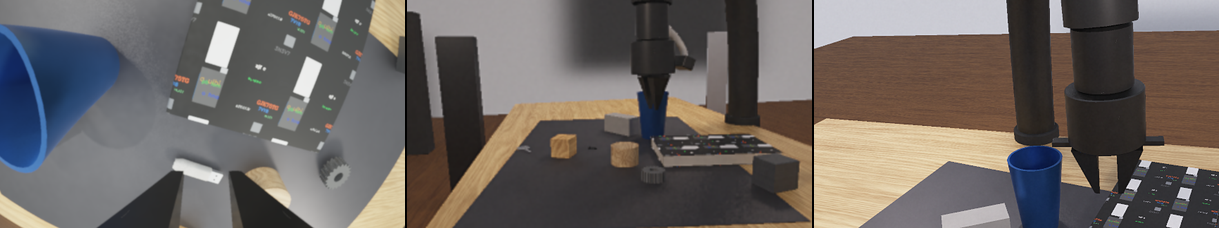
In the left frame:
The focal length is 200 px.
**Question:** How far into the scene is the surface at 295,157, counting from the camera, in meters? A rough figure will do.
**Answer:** Close to 0.18 meters.

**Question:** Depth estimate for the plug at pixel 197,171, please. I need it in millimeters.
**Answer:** It's about 179 millimeters away.

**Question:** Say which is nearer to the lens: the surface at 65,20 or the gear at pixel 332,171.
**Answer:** The surface at 65,20 is nearer.

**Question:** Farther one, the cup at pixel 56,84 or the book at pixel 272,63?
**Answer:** Farther: the book

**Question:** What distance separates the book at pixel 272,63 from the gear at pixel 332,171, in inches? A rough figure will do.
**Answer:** Close to 6 inches.

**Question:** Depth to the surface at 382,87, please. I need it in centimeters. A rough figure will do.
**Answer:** About 16 centimeters.

